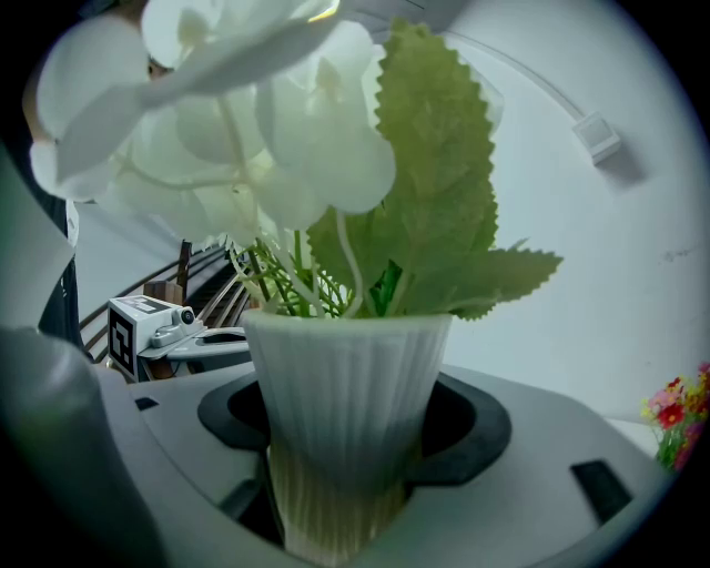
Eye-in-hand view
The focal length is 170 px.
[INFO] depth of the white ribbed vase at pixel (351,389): 5.4 cm
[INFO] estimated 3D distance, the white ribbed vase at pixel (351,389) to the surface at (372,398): 0.9 cm
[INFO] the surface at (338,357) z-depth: 5.4 cm
